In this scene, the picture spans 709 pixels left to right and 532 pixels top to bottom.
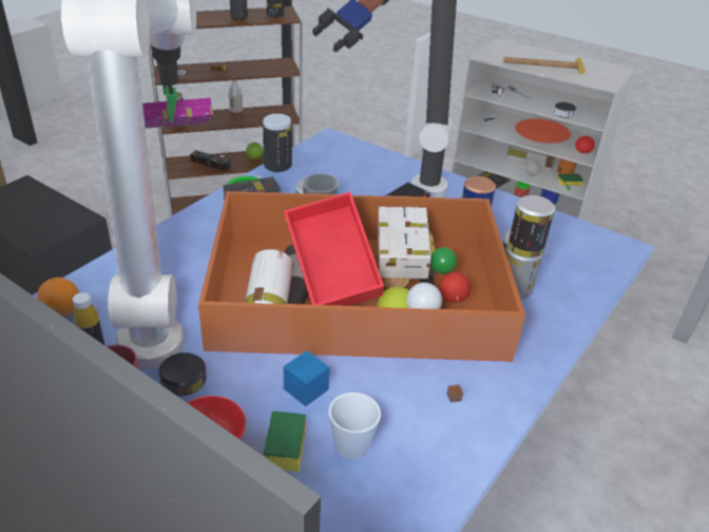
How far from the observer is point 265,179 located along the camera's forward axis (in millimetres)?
1725

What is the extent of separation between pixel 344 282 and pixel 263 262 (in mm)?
168

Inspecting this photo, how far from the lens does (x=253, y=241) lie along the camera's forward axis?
1635mm

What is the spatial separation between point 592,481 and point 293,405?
1374 millimetres

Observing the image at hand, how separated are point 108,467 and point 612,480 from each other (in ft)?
6.304

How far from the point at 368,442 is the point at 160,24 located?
788 mm

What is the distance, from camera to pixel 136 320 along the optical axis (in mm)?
1234

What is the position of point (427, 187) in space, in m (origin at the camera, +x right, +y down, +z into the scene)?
(0.188, -0.202, 1.806)

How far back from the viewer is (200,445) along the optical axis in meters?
0.547

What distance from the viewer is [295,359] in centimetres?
125.5

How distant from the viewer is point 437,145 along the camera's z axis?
5.655ft

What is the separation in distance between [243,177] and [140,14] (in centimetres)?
82.3

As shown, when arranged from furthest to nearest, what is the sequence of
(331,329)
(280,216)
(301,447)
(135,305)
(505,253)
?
(280,216) → (505,253) → (331,329) → (135,305) → (301,447)

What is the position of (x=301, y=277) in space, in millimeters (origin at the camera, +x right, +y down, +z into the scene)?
(-111, 23, 1445)

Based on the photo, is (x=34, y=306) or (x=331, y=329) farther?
(x=331, y=329)

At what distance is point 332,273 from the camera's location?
4.620ft

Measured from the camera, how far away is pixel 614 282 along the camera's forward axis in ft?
5.199

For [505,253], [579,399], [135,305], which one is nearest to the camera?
[135,305]

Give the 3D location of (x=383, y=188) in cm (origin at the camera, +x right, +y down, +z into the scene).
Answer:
(7.7, -20.6, 186.0)

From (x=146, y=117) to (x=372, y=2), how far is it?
2.089ft

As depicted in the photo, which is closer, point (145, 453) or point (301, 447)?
point (145, 453)

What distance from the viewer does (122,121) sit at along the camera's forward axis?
1.065 meters

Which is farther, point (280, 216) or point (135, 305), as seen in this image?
point (280, 216)
